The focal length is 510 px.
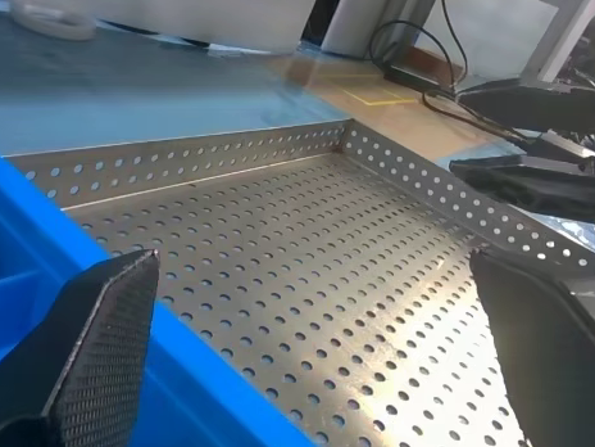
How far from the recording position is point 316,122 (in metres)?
0.496

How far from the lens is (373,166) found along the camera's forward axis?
1.754 ft

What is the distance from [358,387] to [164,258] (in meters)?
0.125

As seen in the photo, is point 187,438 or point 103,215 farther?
point 103,215

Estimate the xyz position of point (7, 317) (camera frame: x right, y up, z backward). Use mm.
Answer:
(-107, -35, -177)

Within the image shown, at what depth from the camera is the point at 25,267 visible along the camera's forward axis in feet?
0.599

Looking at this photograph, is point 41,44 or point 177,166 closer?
point 177,166

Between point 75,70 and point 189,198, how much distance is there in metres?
0.217

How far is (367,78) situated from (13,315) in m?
0.851

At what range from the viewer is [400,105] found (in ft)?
2.719

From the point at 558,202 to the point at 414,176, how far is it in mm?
285

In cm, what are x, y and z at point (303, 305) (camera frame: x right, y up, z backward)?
(0.3, -4.7, -29.5)

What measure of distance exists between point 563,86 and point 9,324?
280 millimetres

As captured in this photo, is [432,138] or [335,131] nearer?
[335,131]

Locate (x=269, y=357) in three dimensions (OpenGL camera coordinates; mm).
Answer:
(-14, -66, -250)

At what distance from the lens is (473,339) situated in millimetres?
330

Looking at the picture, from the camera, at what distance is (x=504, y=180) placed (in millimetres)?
237

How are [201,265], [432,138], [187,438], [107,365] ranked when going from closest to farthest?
[107,365], [187,438], [201,265], [432,138]

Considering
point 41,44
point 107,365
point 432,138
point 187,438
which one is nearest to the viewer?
point 107,365

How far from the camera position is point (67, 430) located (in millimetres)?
60

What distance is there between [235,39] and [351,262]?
53.6 centimetres

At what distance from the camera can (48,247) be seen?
17.6 cm

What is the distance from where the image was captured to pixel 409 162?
523mm
